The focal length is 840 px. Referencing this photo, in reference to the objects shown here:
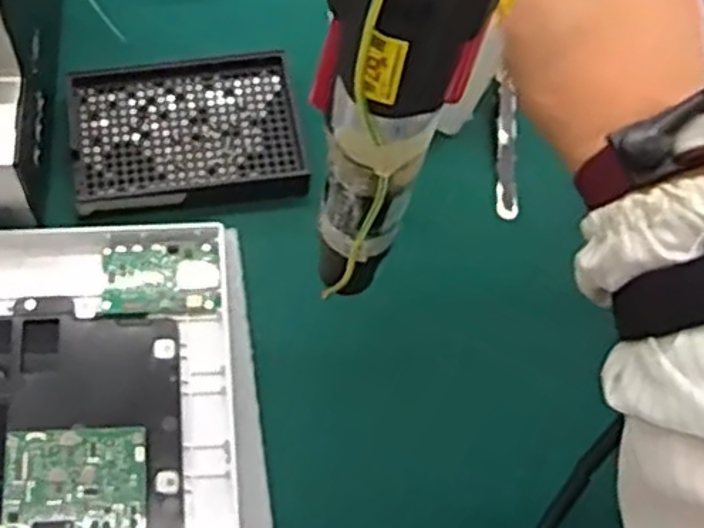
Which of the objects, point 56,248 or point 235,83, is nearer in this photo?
point 56,248

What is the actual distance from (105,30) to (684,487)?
411mm

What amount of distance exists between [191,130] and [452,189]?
16.7 cm

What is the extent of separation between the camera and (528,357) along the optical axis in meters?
0.514

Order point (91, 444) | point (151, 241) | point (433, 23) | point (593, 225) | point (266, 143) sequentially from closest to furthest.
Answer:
point (433, 23), point (593, 225), point (91, 444), point (151, 241), point (266, 143)

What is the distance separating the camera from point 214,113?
20.00 inches

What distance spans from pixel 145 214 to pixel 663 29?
27.7 centimetres

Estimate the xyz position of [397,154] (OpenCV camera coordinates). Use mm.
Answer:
(13, -36, 282)

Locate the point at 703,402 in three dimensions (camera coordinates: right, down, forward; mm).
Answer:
(112, 45, 299)

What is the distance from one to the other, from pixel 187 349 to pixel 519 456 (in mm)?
201

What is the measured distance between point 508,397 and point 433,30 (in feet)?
1.080

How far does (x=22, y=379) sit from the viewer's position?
1.397 ft

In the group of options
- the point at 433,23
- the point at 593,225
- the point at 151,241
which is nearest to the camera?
the point at 433,23

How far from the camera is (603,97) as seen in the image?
0.344m

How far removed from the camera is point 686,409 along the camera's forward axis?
0.301m

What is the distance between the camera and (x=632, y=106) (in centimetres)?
34.1

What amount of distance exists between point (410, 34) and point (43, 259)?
1.001 feet

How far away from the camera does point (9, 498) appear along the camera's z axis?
15.37 inches

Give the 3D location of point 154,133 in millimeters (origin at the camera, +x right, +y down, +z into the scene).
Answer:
(-121, -80, 496)

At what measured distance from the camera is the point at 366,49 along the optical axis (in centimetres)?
22.9

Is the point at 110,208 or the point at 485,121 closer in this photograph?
the point at 110,208

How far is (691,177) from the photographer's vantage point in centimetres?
32.4

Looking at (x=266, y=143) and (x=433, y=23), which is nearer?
(x=433, y=23)
